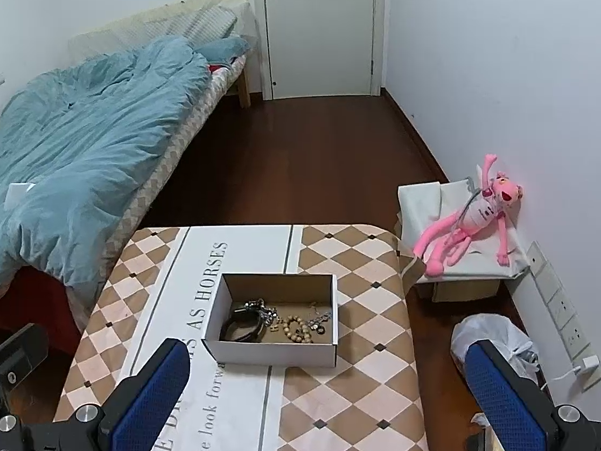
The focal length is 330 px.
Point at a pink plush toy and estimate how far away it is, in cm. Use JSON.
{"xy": [453, 234], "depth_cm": 98.9}
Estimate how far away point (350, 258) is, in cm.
61.0
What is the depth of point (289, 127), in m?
2.063
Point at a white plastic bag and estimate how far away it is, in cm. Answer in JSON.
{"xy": [512, 343], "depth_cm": 74.9}
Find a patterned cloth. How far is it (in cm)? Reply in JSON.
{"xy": [351, 450], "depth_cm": 36.8}
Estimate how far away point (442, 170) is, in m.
1.512
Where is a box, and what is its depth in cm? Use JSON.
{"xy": [291, 295], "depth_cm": 52.5}
